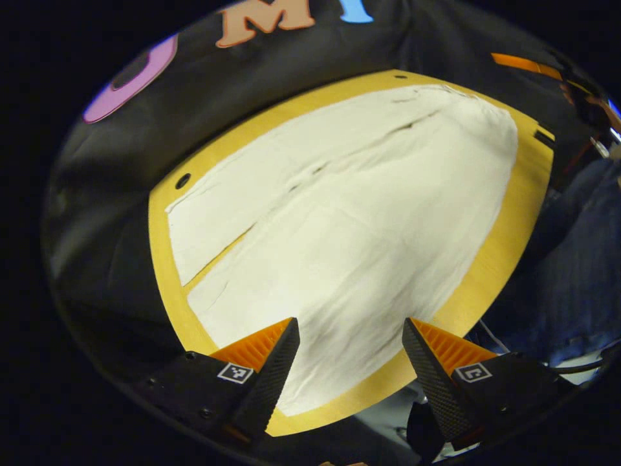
* **camera proximity the wooden table at 522,214 vs the spot at 475,103:** wooden table at 522,214
* **Distance (the wooden table at 522,214, the spot at 383,392) (centimetres):** 32.5
* **the spot at 194,144 range from camera (centimetres):** 43.0
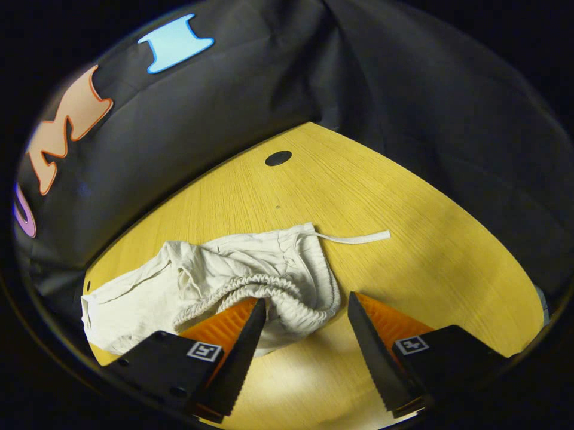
* **camera proximity the spot at 192,169 vs the spot at 163,318:** spot at 163,318
* **Distance (the spot at 335,126, the drawstring at 355,240) (centimetres):** 39.7
* **the spot at 366,288 range from camera (centimetres):** 14.9
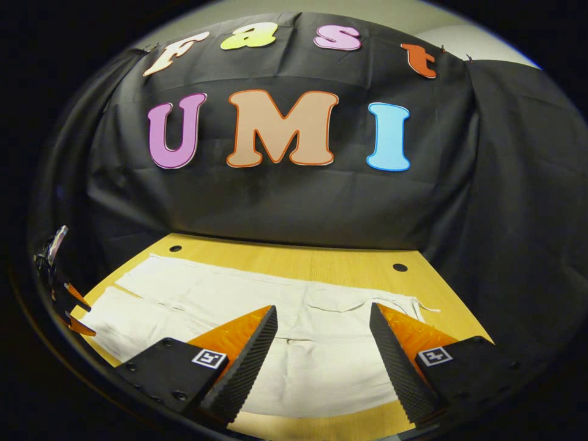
* **camera proximity the loose drawstring at 435,310 vs the table at 310,260:** loose drawstring
* **Distance (the table at 310,260, the trousers at 297,319) (centimetres):** 26.1
* **the trousers at 297,319 range from camera (centimetres):** 35.6
